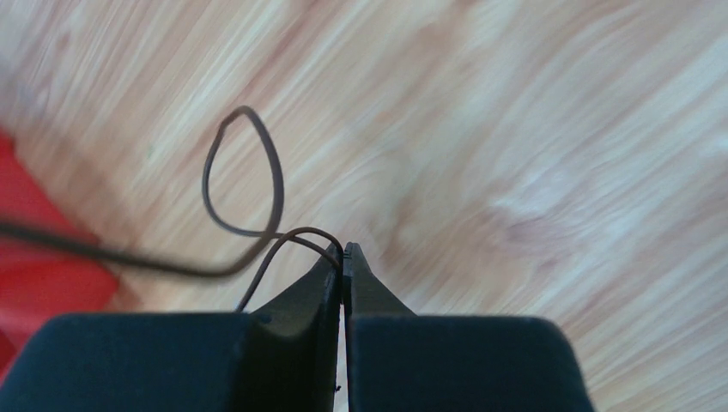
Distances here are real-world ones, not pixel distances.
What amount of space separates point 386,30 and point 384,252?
101 mm

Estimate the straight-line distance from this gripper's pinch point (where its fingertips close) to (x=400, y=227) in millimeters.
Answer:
35

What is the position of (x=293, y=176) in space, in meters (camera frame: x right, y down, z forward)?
(-0.034, -0.014, 0.185)

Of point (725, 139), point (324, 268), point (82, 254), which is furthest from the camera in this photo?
point (82, 254)

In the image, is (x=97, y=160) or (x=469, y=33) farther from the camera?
(x=97, y=160)

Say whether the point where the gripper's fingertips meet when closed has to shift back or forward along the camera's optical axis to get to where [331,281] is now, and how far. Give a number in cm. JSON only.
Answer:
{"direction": "back", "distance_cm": 4.9}

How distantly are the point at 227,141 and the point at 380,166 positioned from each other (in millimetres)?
83

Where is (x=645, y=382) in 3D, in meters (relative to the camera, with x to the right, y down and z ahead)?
(0.117, 0.074, 0.151)

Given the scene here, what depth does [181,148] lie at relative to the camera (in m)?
0.202

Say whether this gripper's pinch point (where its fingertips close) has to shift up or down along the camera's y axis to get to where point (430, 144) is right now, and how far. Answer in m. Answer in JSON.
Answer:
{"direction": "up", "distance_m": 0.046}

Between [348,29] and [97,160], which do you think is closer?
[348,29]

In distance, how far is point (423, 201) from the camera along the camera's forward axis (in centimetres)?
16.8

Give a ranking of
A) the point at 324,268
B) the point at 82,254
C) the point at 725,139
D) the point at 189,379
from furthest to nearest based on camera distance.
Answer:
the point at 82,254 > the point at 725,139 > the point at 324,268 > the point at 189,379

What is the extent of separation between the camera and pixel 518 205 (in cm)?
15.7

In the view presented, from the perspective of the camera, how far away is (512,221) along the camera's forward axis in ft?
0.520

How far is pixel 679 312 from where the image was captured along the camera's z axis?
0.145 m

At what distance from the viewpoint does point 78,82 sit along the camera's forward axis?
21.7 centimetres

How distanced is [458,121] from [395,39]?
0.151ft

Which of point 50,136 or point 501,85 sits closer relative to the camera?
point 501,85

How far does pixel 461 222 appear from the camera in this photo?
16.4cm

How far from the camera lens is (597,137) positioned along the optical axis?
0.480 ft

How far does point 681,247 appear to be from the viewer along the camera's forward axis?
0.142 m

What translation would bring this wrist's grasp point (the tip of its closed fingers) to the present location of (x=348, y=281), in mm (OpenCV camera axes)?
(3, 2, -48)

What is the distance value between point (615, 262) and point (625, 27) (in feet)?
0.302

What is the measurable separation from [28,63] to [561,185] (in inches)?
12.11

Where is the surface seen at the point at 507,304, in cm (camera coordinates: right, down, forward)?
(6.5, 4.4, 16.3)

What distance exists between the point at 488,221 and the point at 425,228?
0.091ft
